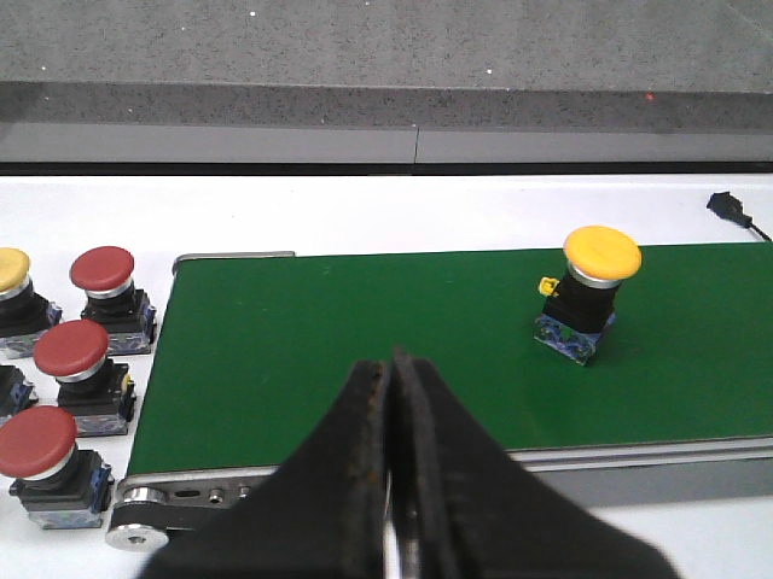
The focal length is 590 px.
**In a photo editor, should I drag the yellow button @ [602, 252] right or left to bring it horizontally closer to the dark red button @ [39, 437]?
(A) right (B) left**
B

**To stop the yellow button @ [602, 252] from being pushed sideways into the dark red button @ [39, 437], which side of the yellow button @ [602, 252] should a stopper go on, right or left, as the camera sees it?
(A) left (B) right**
A

